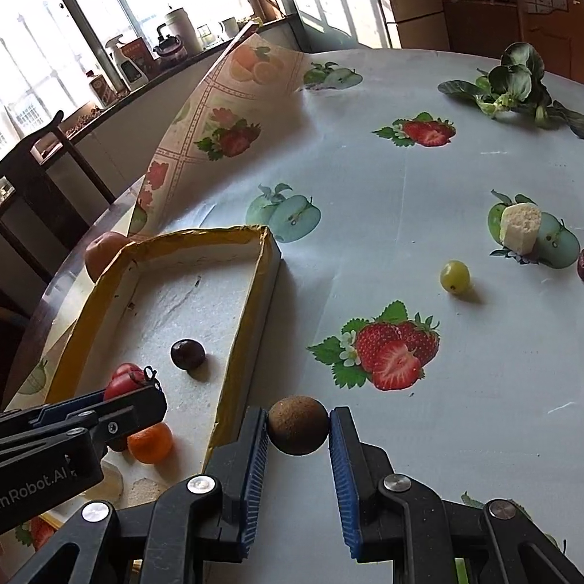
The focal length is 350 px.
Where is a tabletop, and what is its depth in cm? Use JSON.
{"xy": [487, 447], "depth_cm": 18.2}
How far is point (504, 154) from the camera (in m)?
0.294
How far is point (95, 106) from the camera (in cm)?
97.9
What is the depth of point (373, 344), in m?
0.253
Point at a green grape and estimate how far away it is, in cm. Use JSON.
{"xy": [455, 275], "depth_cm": 24.2}
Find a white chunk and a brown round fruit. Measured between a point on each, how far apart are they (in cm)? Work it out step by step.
White chunk: pixel (520, 227), depth ≈ 22.6 cm
Brown round fruit: pixel (298, 424), depth ≈ 11.2 cm
Difference across the image ≈ 20.5 cm
Depth difference = 22.6 − 11.2 = 11.4 cm
Distance = √(difference across the image² + depth difference²) = √(20.5² + 11.4²) = 23.5 cm
